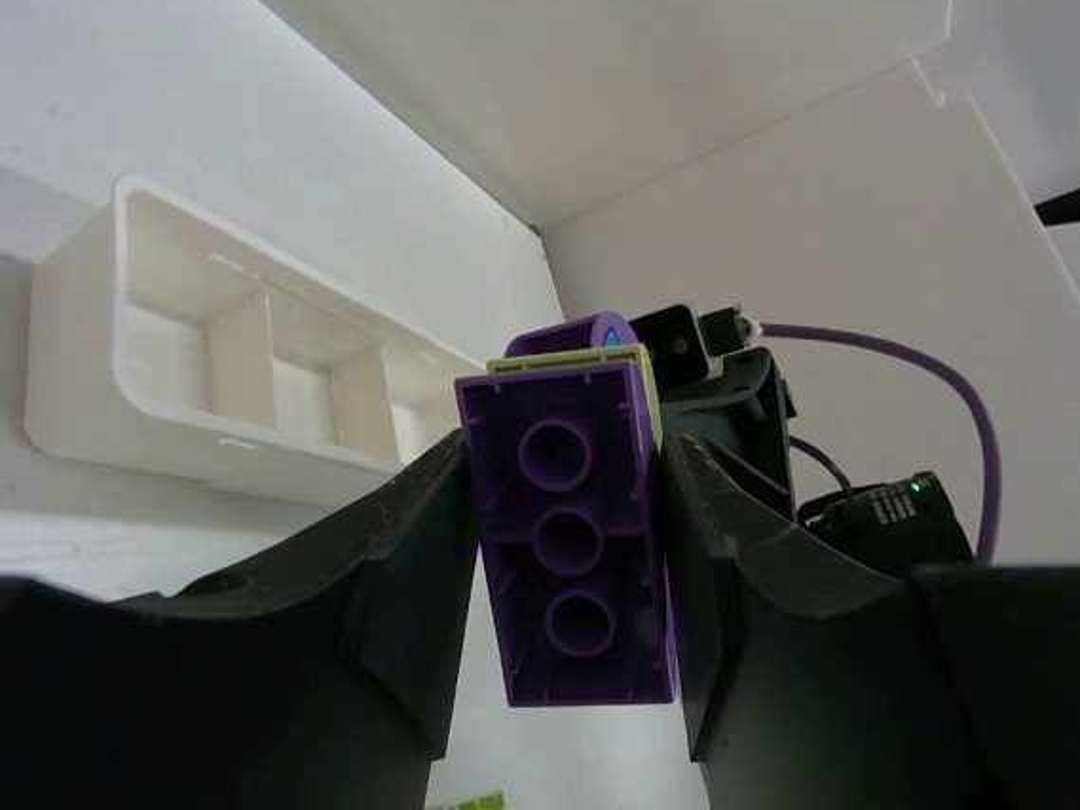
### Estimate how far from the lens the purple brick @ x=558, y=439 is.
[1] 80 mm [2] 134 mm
2

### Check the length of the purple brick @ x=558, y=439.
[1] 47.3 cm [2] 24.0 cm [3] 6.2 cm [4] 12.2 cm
3

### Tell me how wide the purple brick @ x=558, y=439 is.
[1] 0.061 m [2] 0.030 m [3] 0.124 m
2

